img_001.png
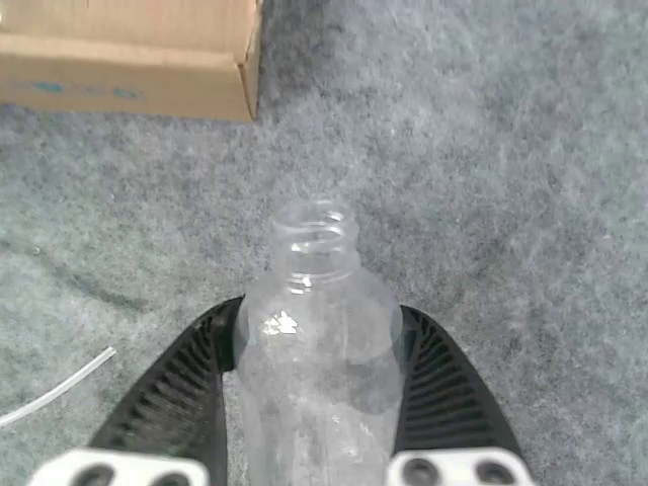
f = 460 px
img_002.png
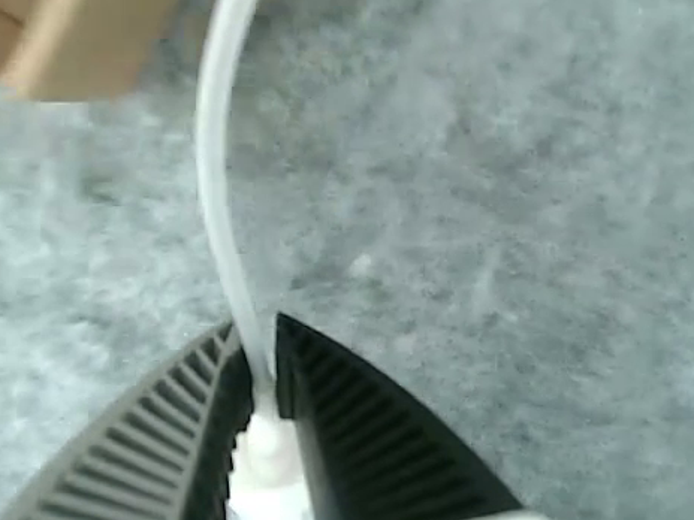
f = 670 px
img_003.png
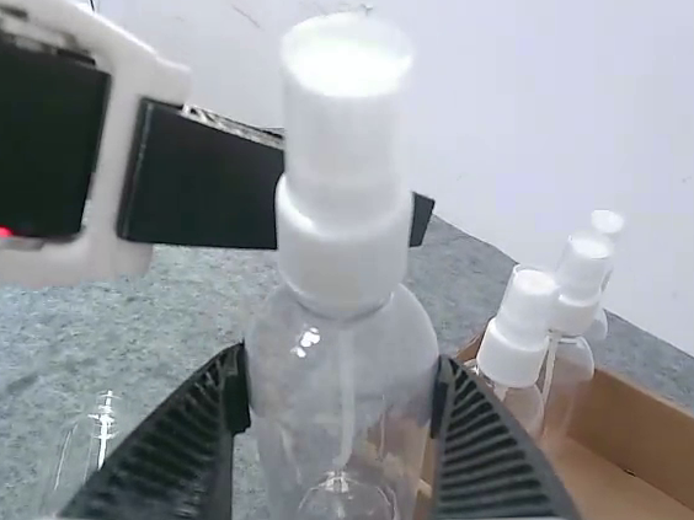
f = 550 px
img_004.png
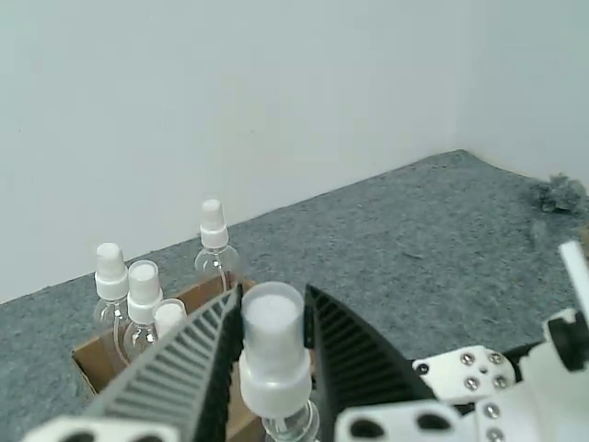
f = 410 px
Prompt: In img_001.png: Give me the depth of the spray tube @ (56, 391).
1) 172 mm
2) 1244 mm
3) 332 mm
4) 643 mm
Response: 1) 172 mm

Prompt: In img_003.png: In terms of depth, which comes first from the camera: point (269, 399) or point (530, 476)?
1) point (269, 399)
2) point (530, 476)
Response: 2) point (530, 476)

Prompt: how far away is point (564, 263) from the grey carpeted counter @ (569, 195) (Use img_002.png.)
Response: 18 mm

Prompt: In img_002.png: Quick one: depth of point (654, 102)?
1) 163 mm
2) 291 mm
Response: 1) 163 mm

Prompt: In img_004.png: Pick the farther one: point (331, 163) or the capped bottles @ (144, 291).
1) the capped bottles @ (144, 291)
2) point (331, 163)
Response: 2) point (331, 163)

